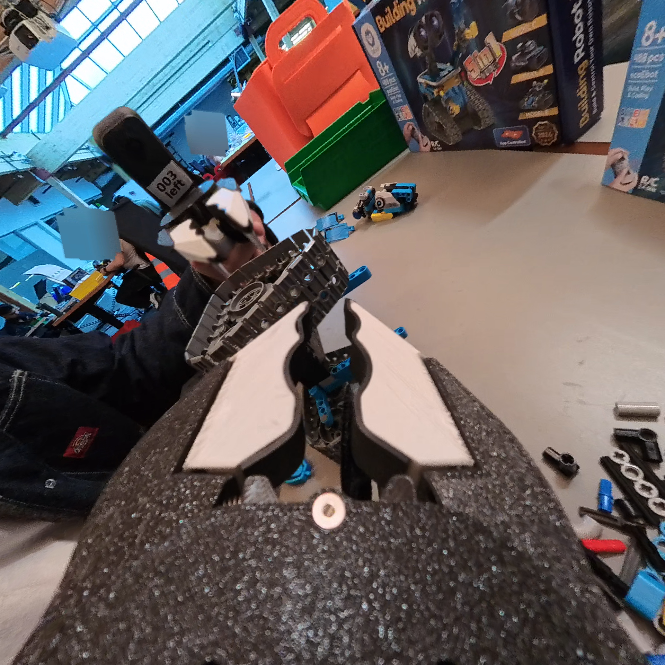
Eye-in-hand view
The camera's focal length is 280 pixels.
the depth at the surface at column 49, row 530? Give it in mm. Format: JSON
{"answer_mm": 304}
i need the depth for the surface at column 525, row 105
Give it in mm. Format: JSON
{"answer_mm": 332}
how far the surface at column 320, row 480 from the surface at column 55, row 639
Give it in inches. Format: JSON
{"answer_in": 8.3}
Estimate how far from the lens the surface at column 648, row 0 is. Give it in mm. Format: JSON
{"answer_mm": 188}
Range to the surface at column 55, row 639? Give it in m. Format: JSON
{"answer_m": 0.041}
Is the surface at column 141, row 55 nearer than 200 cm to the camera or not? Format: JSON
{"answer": false}
